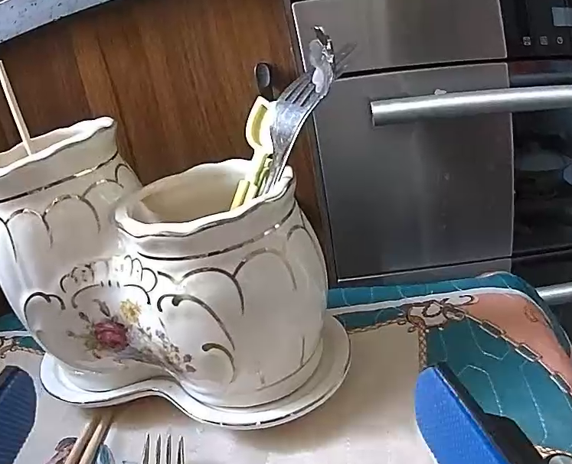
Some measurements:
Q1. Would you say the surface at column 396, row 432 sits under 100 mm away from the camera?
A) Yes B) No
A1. B

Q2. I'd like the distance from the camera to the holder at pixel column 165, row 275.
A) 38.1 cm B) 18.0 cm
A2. B

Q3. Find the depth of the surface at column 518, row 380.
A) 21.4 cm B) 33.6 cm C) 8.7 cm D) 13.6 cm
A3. A

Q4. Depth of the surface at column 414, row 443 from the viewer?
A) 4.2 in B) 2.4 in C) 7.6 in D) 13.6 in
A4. C

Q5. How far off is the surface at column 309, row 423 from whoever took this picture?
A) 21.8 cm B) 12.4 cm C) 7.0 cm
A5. A

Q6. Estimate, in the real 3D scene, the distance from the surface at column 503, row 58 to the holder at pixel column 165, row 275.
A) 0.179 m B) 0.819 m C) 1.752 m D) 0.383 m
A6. D

